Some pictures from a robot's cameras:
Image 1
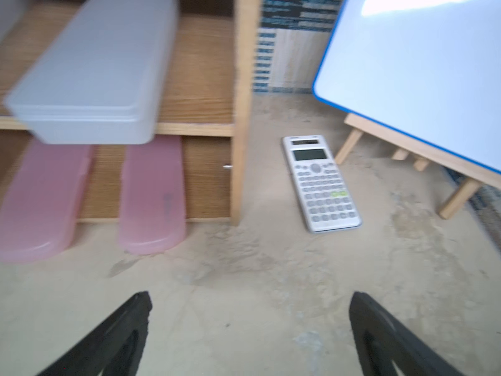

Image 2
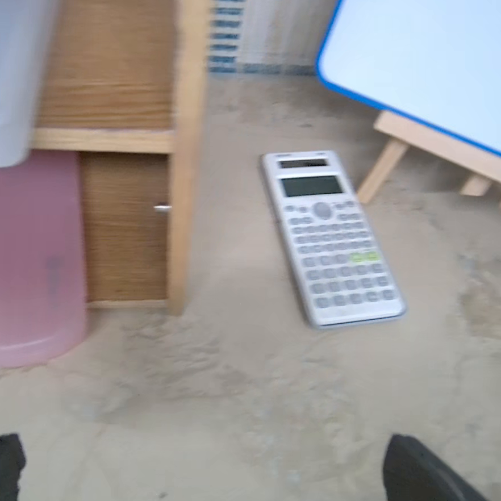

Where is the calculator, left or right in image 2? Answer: right
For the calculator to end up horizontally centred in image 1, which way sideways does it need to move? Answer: left
